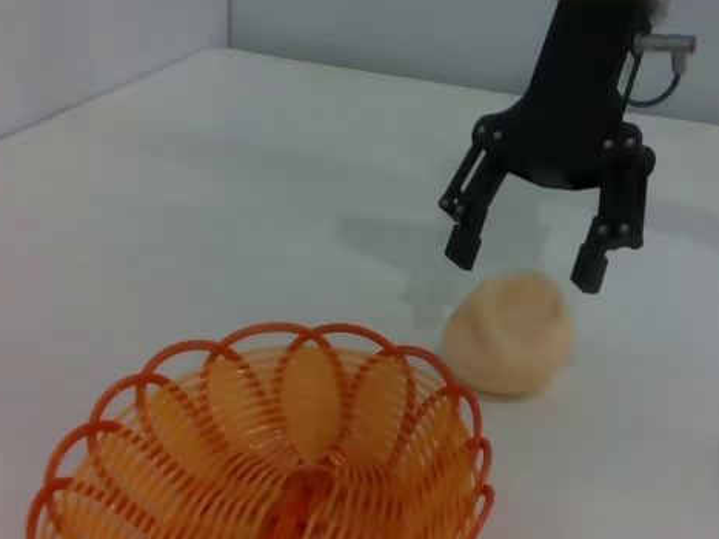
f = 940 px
> How far are the spot at pixel (211, 279) and the spot at pixel (504, 150) from each other? Give it in cm. Answer in JSON.
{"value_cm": 18.0}
> How far are the spot at pixel (34, 327) and the spot at pixel (390, 427) from each other? Give it in cm. Answer in JSON.
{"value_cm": 19.0}
> How far are the spot at pixel (76, 393) and the spot at pixel (542, 265) from each other? Give it in cm. Answer in JSON.
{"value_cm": 28.8}
> Is the distance from the camera to the spot at pixel (542, 265) greater than the distance to the spot at pixel (390, 427)? Answer in JSON.
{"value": true}
> Along the viewing direction, how far away is the spot at pixel (76, 393)? Give it in cm. Answer in JSON.
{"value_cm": 41.2}
> camera to the spot at pixel (504, 150) distance pls
Give it in cm. Answer in JSON.
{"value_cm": 43.6}
